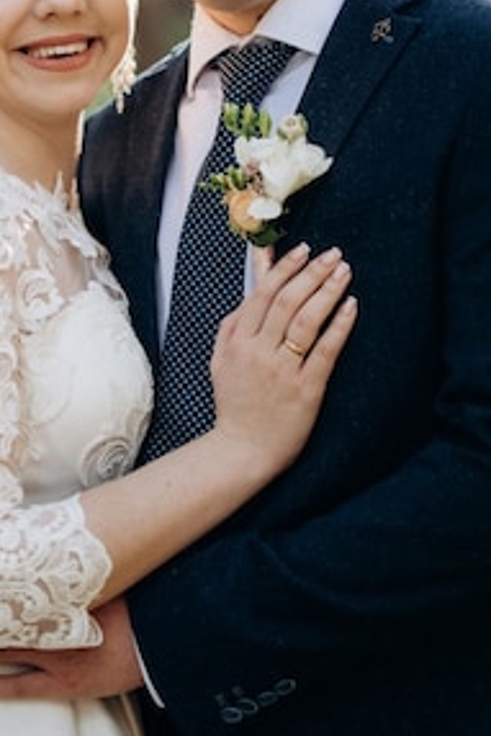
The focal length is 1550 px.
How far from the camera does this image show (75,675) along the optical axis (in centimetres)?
247

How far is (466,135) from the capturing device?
230cm

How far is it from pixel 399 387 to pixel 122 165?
2.71 ft

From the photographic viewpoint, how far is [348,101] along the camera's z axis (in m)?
2.43

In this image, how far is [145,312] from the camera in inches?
108

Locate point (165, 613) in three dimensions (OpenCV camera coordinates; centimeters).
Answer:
(-12, 37, 240)

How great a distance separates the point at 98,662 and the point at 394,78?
1.02m

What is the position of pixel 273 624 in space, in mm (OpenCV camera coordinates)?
(40, 371, 2325)

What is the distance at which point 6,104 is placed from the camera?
269cm

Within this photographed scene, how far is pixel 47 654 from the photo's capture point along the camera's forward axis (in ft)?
8.10

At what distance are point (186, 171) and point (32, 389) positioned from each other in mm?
542

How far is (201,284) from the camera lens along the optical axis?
2.60m

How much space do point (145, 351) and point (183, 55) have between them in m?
0.68

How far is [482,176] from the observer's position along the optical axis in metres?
2.28

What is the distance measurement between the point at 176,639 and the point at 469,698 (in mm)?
454

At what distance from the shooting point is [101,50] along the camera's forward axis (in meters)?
2.73

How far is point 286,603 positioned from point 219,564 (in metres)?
0.12

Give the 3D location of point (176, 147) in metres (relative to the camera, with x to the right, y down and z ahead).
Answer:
(-0.13, -0.41, 2.88)
